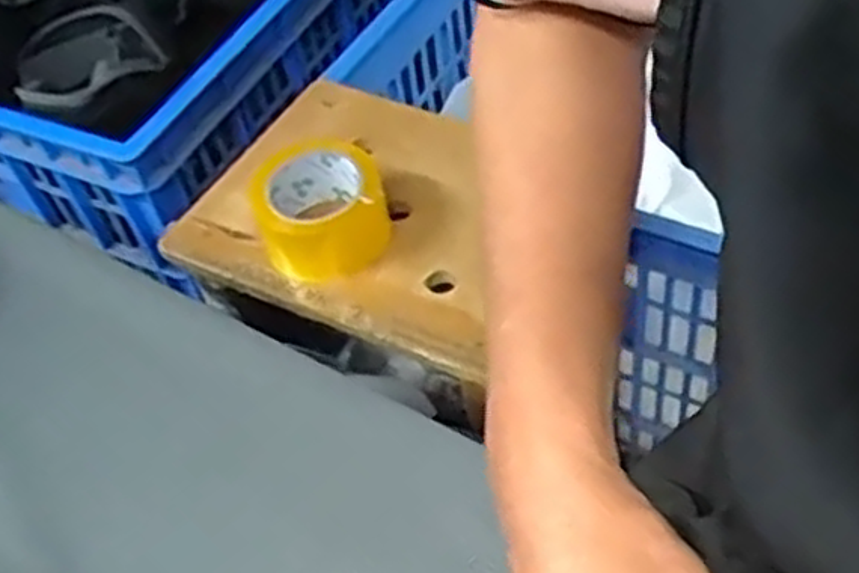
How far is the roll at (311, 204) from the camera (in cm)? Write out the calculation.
Endpoints: (318, 140), (318, 286)
True size ≈ 12.0 cm
Apparent size = 286 - 140 = 146 px
Focal length ≈ 990 px
Distance from the camera = focal length * true size / apparent size = 990 * 12.0 / 146 = 81.4 cm
